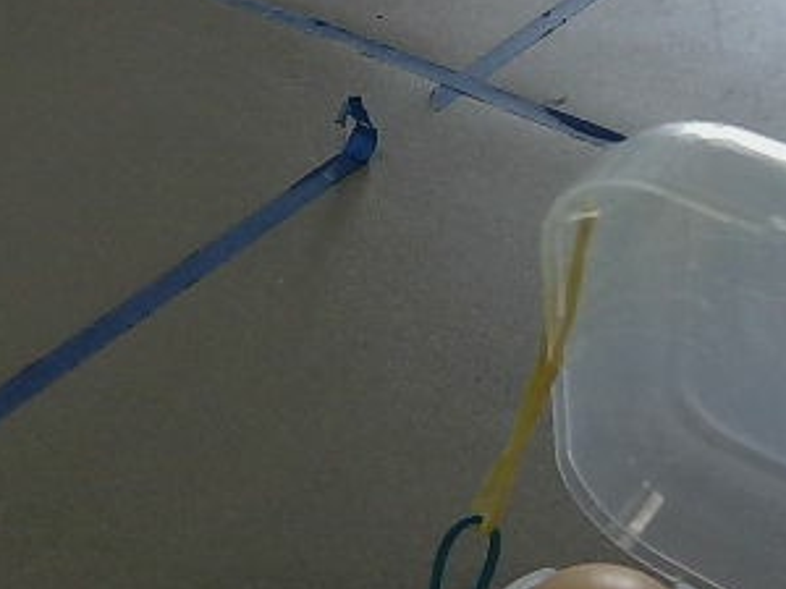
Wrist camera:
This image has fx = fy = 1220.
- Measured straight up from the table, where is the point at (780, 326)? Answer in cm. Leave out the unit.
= 5.8
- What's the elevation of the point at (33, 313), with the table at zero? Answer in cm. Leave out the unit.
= 0.0
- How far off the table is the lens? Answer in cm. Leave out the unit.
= 23.6
